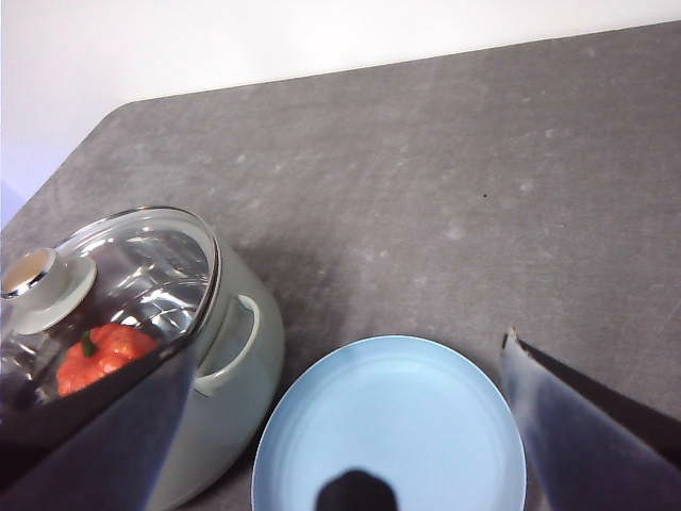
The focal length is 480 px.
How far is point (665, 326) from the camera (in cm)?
36.2
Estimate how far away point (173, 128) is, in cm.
85.5
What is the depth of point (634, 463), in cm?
8.1
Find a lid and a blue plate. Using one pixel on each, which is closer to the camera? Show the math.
Lid: pixel (140, 268), depth: about 46.1 cm
Blue plate: pixel (398, 409), depth: about 38.8 cm
Comparison: 38.8 < 46.1
Closer: blue plate
